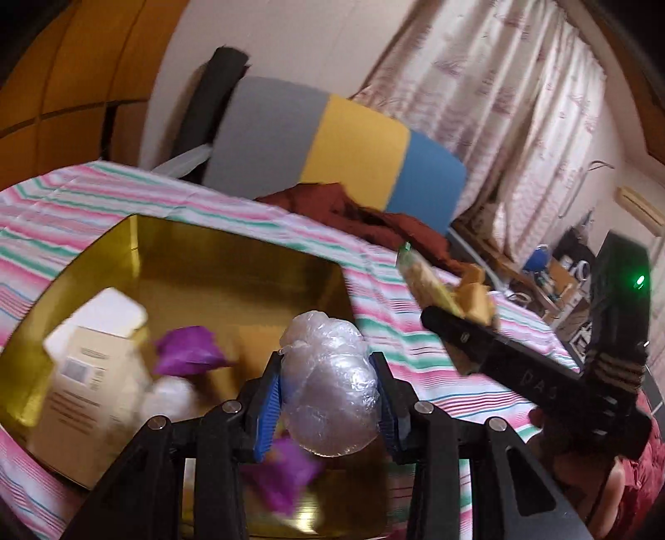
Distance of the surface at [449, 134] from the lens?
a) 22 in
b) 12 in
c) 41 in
c
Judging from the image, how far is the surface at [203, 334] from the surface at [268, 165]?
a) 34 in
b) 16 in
a
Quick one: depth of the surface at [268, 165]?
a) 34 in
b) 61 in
a
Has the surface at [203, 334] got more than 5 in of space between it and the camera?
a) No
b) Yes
b
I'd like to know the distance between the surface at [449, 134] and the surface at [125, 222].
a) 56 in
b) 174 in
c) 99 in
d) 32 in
a
